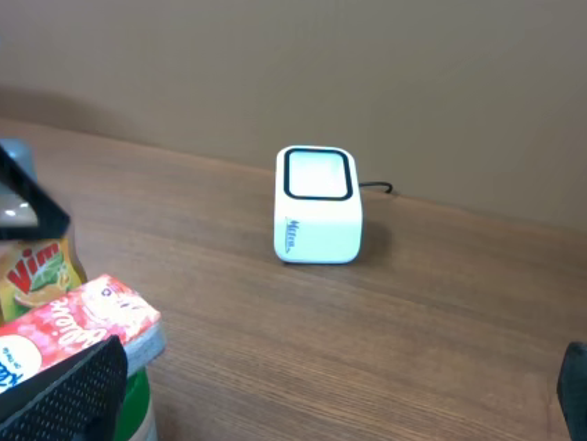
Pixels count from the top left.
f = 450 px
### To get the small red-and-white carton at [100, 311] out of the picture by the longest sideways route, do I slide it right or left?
Right

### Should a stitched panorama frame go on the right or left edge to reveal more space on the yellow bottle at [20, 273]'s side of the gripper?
Left

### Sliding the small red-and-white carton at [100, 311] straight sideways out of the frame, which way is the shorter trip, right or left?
Left

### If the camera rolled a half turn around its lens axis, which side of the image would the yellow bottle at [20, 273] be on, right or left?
Right

